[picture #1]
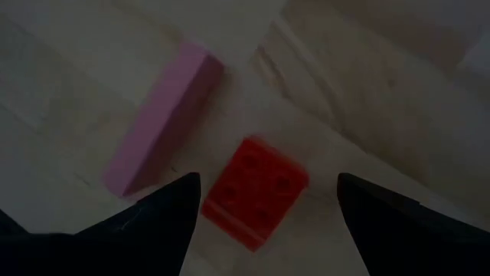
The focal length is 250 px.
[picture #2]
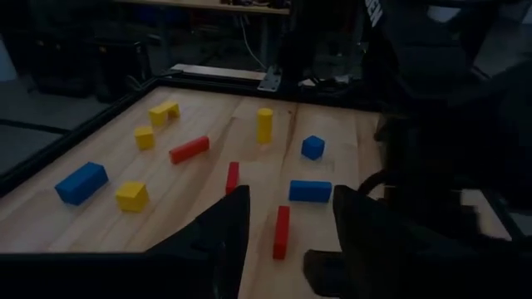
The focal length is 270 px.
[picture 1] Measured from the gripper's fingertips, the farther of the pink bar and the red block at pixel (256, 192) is the pink bar.
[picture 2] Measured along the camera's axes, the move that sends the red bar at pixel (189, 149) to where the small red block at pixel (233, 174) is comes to 9 centimeters to the right, 4 centimeters down and 7 centimeters back.
